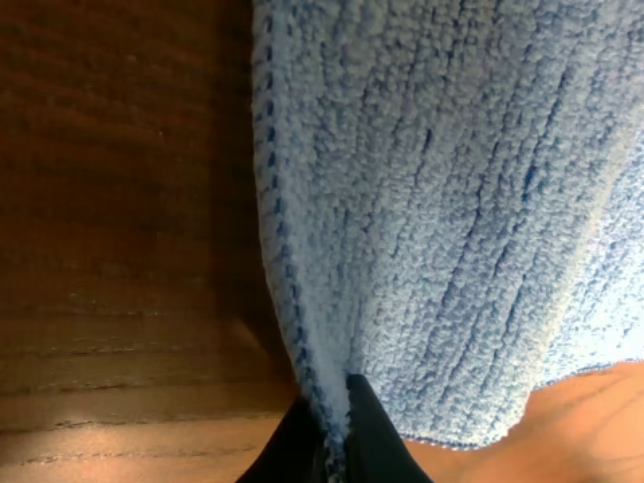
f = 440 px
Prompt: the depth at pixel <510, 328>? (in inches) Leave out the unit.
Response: 4.5

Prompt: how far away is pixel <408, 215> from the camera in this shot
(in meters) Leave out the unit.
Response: 0.085

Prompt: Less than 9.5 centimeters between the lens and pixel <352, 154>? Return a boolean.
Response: true

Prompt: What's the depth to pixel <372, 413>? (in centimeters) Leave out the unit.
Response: 7.2

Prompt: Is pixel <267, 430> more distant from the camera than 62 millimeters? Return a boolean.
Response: true

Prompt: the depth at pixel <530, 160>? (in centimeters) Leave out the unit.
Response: 9.0

